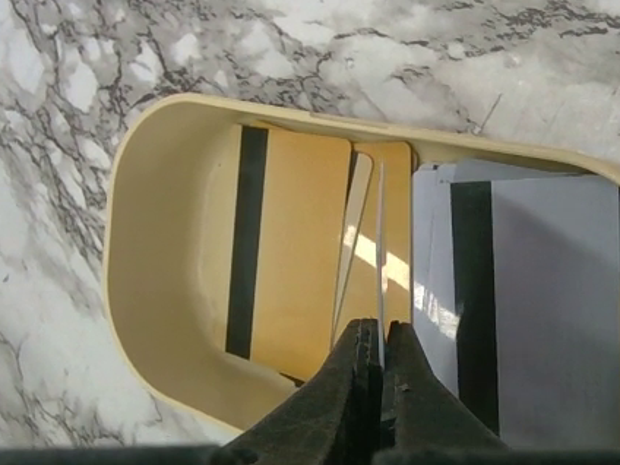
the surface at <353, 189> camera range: 20.8 cm.
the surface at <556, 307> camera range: 16.8 cm.
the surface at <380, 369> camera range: 10.7 cm.
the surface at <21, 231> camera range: 34.7 cm.
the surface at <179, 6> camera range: 26.7 cm.
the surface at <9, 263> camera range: 35.5 cm.
